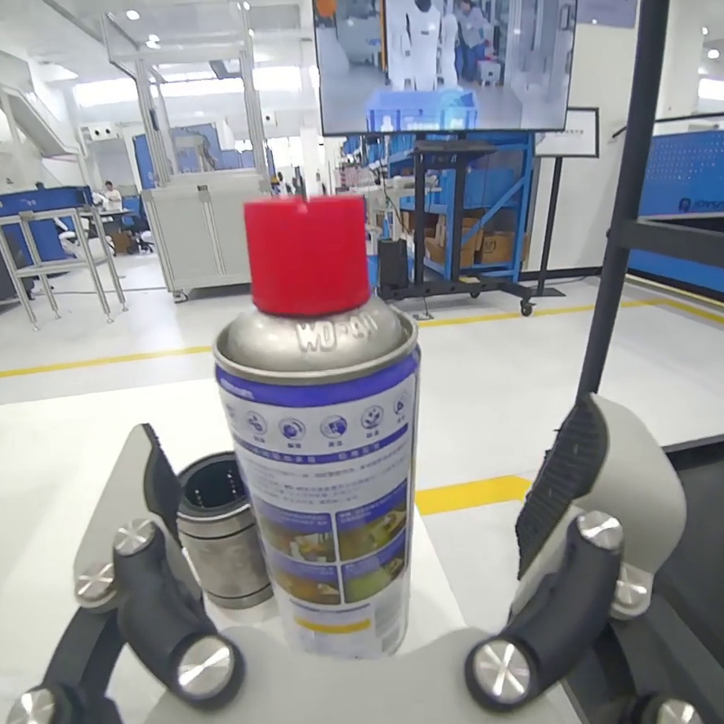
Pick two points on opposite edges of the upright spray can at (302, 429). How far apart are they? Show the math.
Real size ≈ 5.8 cm
Edge pixels: (230, 432), (417, 425)
Size in the image = √((417 − 230)² + (432 − 425)²) = 187 px
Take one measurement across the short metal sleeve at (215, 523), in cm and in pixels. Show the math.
Real size ≈ 8.1 cm
Edge pixels: (195, 462), (244, 609)
Size in the image = √((244 − 195)² + (609 − 462)²) = 155 px
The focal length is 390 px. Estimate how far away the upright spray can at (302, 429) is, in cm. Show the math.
Distance = focal length × real size / size in the image = 390 × 5.8 / 187 = 12.1 cm
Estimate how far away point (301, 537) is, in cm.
12.9
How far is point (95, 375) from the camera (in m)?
2.042
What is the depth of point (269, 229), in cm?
9.8
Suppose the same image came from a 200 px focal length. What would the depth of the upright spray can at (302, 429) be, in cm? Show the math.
Distance = focal length × real size / size in the image = 200 × 5.8 / 187 = 6.2 cm
